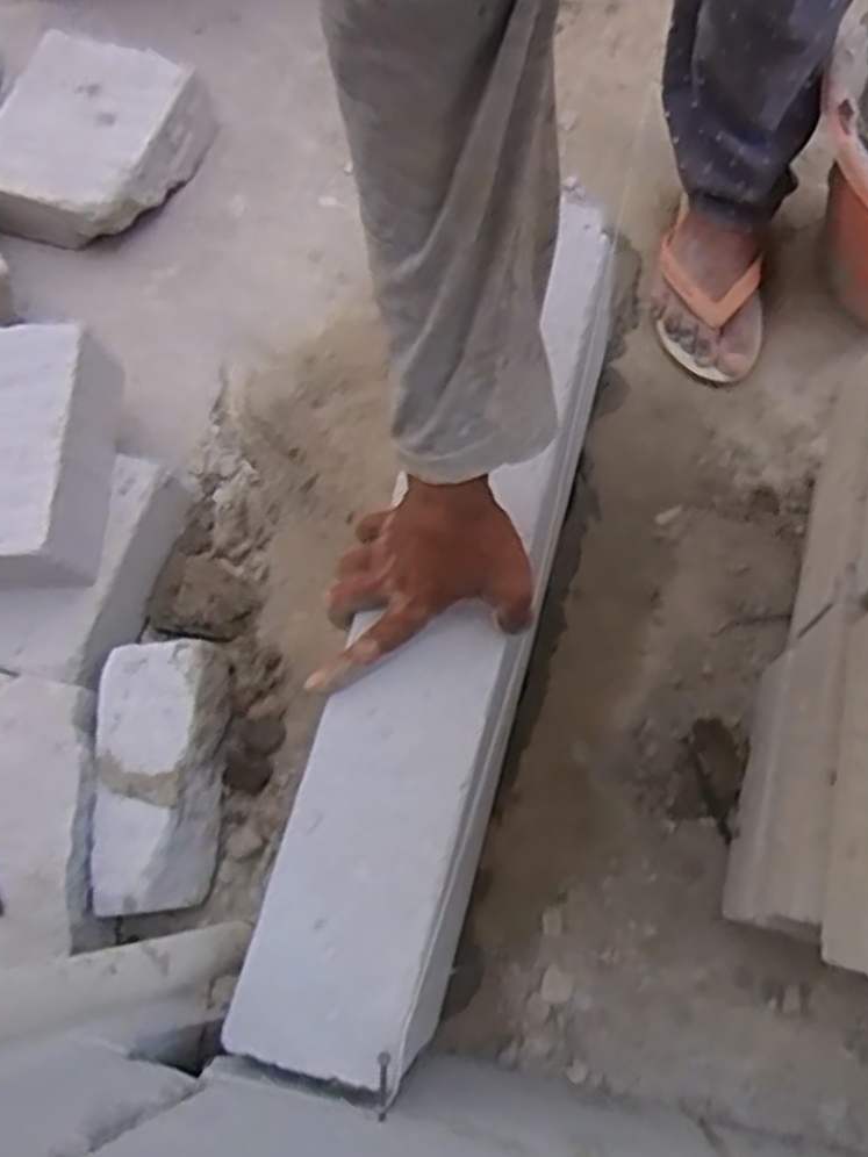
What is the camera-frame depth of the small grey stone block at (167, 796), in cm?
69.0
